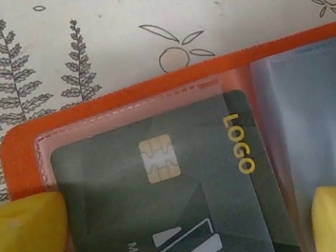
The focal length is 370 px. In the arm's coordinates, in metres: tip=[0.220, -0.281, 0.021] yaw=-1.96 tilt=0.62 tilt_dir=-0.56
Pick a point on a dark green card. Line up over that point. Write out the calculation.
Dark green card: at (161, 216)
Where the gripper would land: (189, 208)
Gap right in the picture ≈ -0.008 m
Gap up in the picture ≈ -0.002 m
Picture right, in the arm's axes = (cos(yaw), sin(yaw)) = (cos(-1.96), sin(-1.96)) = (-0.379, -0.925)
Picture up, in the arm's axes = (-sin(yaw), cos(yaw)) = (0.925, -0.379)
Move = gap right × picture right + gap up × picture up = -0.008 × (-0.379, -0.925) + (-0.002) × (0.925, -0.379) = (0.001, 0.008) m
Goal = tip + move = (0.220, -0.281) + (0.001, 0.008) = (0.221, -0.273) m
Length of the move = √(0.001² + 0.008²) = 0.008 m
Already lined up (within 0.02 m)? 0.008 < 0.02, so yes
